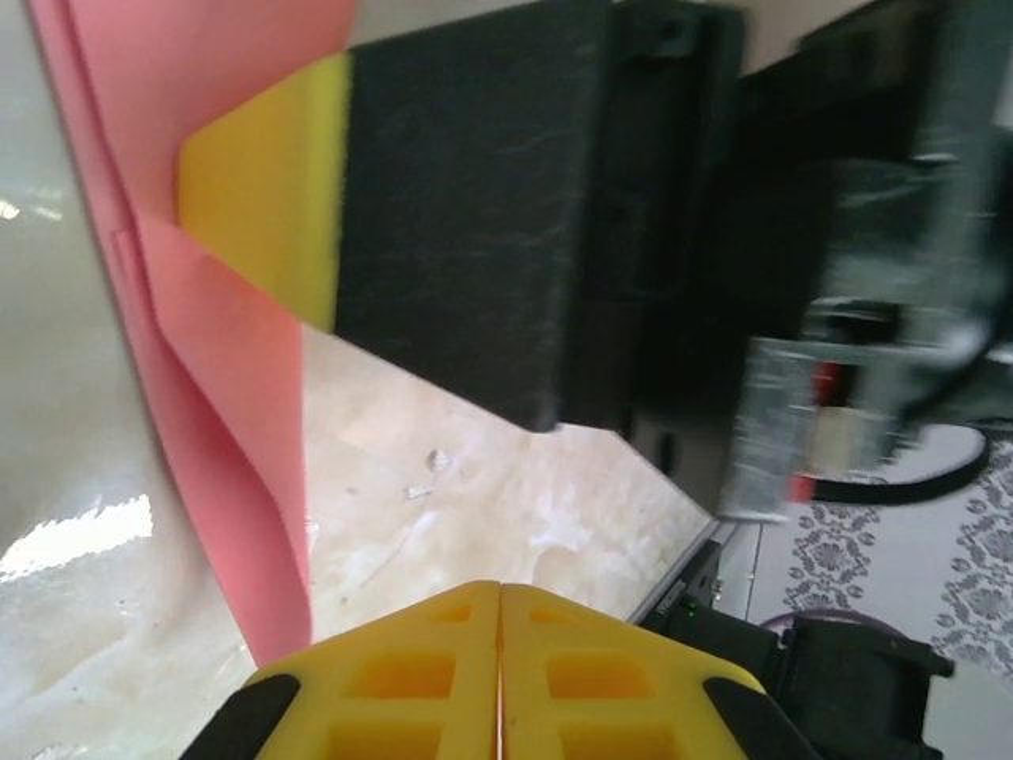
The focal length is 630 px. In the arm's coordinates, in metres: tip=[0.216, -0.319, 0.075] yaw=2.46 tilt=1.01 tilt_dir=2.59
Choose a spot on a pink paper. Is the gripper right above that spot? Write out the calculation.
Pink paper: at (223, 398)
Spot straight below the gripper: (244, 500)
Gap right in the image ≈ -0.001 m
Gap up in the image ≈ 0.022 m
Image right, in the arm's axes = (cos(yaw), sin(yaw)) = (cos(2.46), sin(2.46)) = (-0.777, 0.630)
Image up, in the arm's axes = (-sin(yaw), cos(yaw)) = (-0.630, -0.777)
Move = gap right * image right + gap up * image up = -0.001 * (-0.777, 0.630) + 0.022 * (-0.630, -0.777) = (-0.013, -0.018) m
New position = tip + move = (0.216, -0.319) + (-0.013, -0.018) = (0.203, -0.337) m
Length of the move = sqrt((-0.013)^2 + (-0.018)^2) = 0.022 m
Lined up (within 0.02 m)? 0.022 >= 0.02, so no
